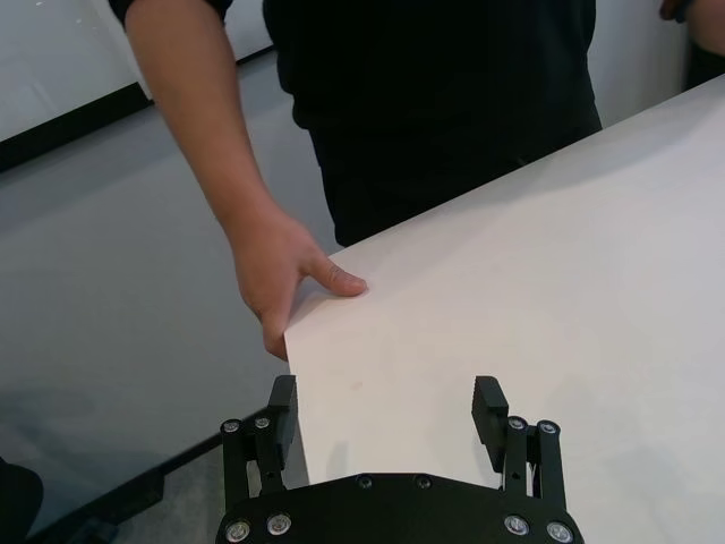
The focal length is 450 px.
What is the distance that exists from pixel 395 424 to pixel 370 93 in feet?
1.115

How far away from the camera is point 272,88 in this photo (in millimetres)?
1104

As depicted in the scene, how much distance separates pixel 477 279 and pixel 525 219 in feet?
0.293

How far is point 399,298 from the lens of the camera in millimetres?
357

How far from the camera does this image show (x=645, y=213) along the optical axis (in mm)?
320

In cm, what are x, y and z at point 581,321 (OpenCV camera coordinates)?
(12.9, 2.6, 25.5)

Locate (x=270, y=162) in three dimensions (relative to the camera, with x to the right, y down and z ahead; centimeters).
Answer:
(-23.1, -30.2, 117.8)

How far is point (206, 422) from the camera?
1462 mm

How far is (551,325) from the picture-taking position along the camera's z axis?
0.856ft

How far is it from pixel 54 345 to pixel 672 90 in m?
2.106

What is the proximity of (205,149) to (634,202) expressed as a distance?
0.355 metres

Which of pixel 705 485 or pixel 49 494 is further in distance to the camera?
pixel 49 494

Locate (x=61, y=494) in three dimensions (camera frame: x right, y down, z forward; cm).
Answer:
(-94.2, 69.4, 140.3)

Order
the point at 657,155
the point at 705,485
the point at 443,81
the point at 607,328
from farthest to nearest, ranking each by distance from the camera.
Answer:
the point at 443,81 > the point at 657,155 > the point at 607,328 > the point at 705,485

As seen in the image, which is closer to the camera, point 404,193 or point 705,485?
point 705,485

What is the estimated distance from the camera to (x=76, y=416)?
130.9 cm

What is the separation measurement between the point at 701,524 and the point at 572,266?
0.172m

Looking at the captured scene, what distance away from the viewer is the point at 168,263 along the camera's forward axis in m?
1.209

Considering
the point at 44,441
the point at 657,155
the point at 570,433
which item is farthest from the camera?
the point at 44,441

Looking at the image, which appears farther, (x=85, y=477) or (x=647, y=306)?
(x=85, y=477)

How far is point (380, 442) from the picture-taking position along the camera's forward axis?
237mm

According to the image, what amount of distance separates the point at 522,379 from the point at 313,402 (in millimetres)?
129

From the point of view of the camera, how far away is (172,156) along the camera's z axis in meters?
1.104
